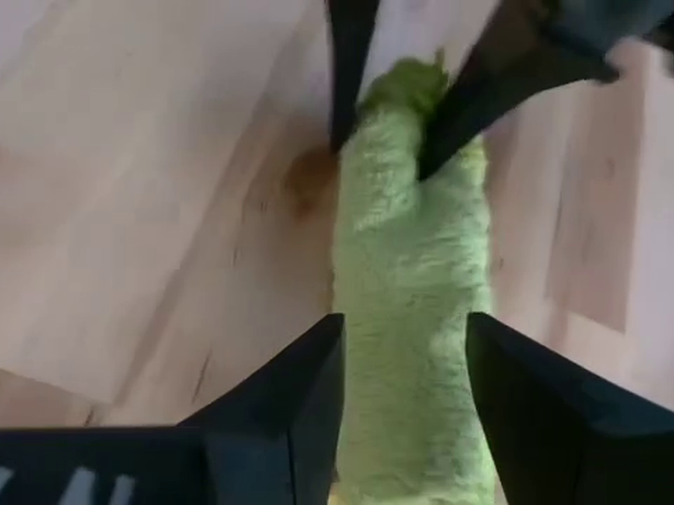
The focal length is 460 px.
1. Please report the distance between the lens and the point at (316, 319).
The camera sees the point at (316, 319) at a depth of 6.5 inches.
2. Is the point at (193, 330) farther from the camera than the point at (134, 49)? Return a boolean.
false
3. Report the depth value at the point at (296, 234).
The scene depth at the point at (296, 234) is 6.9 inches.
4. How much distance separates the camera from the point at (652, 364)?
The depth of the point at (652, 364) is 7.6 inches.
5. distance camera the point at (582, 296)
In this image, the depth of the point at (582, 296) is roughly 7.7 inches.
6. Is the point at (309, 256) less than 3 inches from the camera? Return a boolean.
false
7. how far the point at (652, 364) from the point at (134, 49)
The point at (652, 364) and the point at (134, 49) are 10.0 inches apart.
